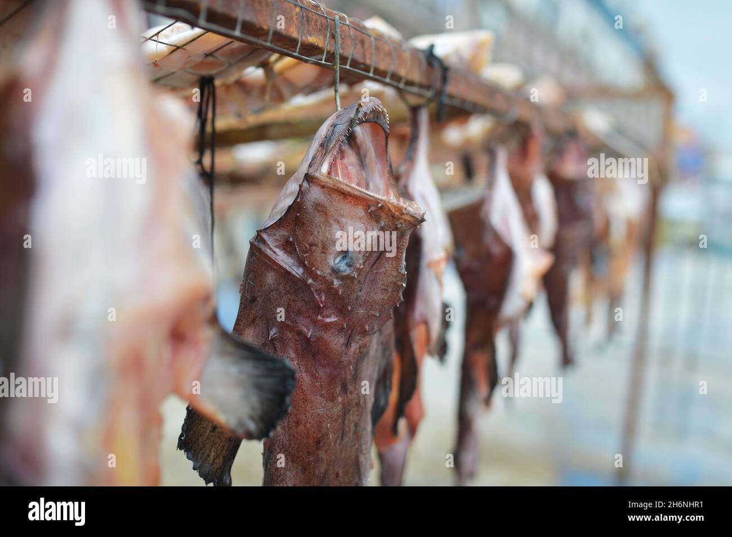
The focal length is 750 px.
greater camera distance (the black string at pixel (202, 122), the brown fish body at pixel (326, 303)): the black string
